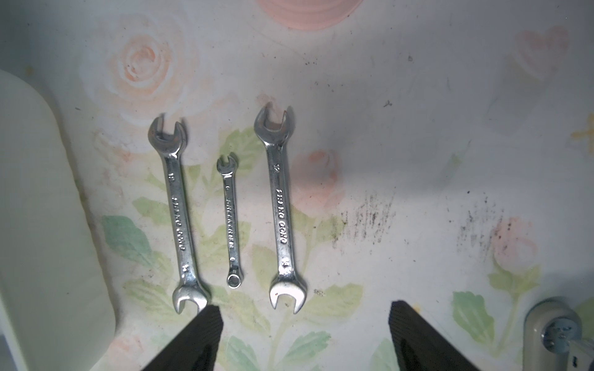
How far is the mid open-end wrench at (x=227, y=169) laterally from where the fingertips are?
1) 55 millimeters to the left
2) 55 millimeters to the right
1
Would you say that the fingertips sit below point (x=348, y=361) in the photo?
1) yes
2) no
2
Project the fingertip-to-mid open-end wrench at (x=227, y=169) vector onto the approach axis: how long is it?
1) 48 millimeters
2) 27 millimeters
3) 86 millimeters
3
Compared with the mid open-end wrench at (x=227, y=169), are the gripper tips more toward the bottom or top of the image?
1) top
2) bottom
2
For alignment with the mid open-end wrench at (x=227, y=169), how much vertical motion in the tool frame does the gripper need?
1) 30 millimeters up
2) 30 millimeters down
1
